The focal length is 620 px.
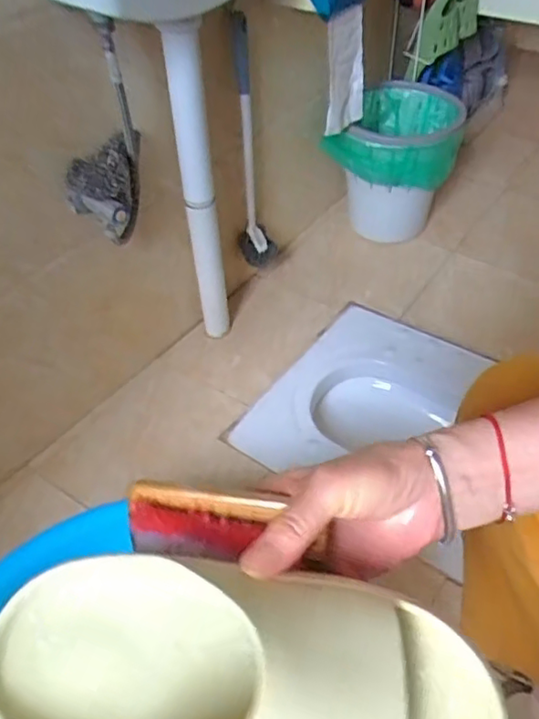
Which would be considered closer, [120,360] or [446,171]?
[120,360]

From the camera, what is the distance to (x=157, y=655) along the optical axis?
0.292 metres

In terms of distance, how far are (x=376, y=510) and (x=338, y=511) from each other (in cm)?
2.1

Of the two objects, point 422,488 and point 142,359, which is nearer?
point 422,488

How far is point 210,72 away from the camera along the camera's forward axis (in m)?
0.870

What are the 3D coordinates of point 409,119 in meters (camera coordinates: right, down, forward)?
(0.296, -0.508, 1.297)

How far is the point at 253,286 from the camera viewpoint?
4.084 feet

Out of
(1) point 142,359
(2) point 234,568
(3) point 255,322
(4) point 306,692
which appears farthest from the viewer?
(3) point 255,322

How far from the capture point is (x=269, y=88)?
1191mm

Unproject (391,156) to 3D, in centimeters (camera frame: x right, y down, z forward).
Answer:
(22.6, -37.6, 113.4)

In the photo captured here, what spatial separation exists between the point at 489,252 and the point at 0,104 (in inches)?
39.02

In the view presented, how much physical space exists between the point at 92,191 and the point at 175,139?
0.175 metres

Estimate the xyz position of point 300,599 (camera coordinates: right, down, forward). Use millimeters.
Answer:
(14, 109, 283)

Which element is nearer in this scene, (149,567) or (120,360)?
(149,567)

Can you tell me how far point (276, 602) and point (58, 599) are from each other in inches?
4.31

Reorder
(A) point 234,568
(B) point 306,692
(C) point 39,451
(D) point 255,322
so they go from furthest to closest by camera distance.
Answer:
(D) point 255,322 → (C) point 39,451 → (A) point 234,568 → (B) point 306,692

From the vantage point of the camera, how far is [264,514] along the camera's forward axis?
0.330 meters

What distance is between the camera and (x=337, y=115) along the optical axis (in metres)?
1.097

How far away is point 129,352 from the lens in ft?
3.454

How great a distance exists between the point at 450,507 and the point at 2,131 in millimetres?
665

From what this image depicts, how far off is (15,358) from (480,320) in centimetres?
86.3

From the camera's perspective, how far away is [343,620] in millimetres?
275

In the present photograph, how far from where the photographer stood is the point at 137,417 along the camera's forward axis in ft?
3.428
